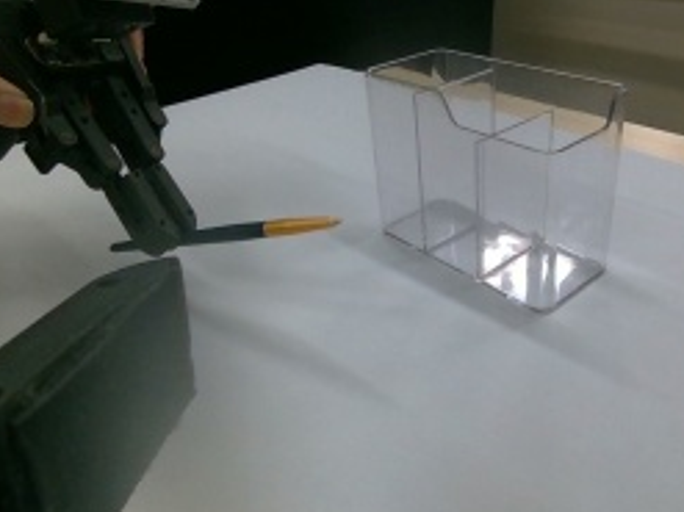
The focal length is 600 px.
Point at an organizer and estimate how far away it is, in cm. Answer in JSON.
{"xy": [461, 148], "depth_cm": 28.6}
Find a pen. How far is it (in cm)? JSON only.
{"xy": [289, 225], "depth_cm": 26.5}
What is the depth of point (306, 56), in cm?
121.8
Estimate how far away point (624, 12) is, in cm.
154.6
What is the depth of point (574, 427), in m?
0.231
